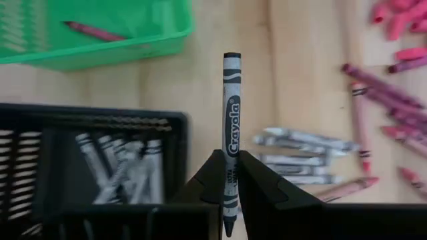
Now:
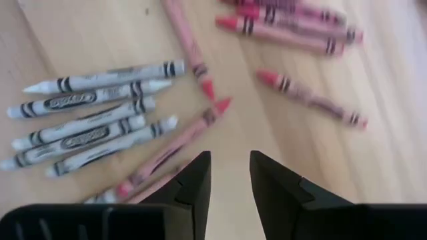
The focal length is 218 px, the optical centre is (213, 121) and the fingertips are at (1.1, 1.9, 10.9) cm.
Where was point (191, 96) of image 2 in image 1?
[353, 167]
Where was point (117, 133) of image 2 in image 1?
[305, 173]
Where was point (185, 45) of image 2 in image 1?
[362, 136]
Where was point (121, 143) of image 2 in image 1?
[305, 180]
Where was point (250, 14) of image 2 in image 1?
[407, 131]
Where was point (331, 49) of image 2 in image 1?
out of view
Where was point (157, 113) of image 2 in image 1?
[331, 170]
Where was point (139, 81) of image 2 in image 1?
[328, 147]
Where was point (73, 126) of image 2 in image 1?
[283, 159]
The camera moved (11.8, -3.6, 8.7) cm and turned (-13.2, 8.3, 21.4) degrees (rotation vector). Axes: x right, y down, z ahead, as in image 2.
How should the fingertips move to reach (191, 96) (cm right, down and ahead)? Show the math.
Match in image 1: (353, 167)
Lens distortion: small
Without the rotation = (353, 167) rotated by (13.2, -8.3, -21.4) degrees = (310, 71)
Parallax in x = 310 − 191 = 119 px
Pixels from centre = 310 − 213 = 97 px
Depth = (focal length × move right − pixels from centre × move ahead) ÷ parallax = (218 × 11.8 − 97 × 8.7) ÷ 119 = (2572.4 − 843.9) ÷ 119 = 1728.5 ÷ 119 = 14.5 cm
Right of the camera = (x − centre x) × depth ÷ focal length = (191 − 213) × 14.5 ÷ 218 = -1.5 cm
Down from the camera = (y − centre y) × depth ÷ focal length = (96 − 121) × 14.5 ÷ 218 = -1.7 cm
Offset = (right, down, depth) − fingertips = (-1.5, -1.7, 14.5) − (1.1, 1.9, 10.9) = (-2.6, -3.6, 3.6) cm
Is that point where the fingertips would close? no
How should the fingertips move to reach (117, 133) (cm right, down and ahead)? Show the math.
Match in image 1: (305, 173)
Lens distortion: small
Without the rotation = (305, 173) rotated by (13.2, -8.3, -21.4) degrees = (272, 93)
Parallax in x = 272 − 117 = 155 px
Pixels from centre = 272 − 213 = 59 px
Depth = (focal length × move right − pixels from centre × move ahead) ÷ parallax = (218 × 11.8 − 59 × 8.7) ÷ 155 = (2572.4 − 513.3) ÷ 155 = 2059.1 ÷ 155 = 13.3 cm
Right of the camera = (x − centre x) × depth ÷ focal length = (117 − 213) × 13.3 ÷ 218 = -5.9 cm
Down from the camera = (y − centre y) × depth ÷ focal length = (133 − 121) × 13.3 ÷ 218 = 0.7 cm
Offset = (right, down, depth) − fingertips = (-5.9, 0.7, 13.3) − (1.1, 1.9, 10.9) = (-7.0, -1.2, 2.4) cm
Is that point where the fingertips would close? no
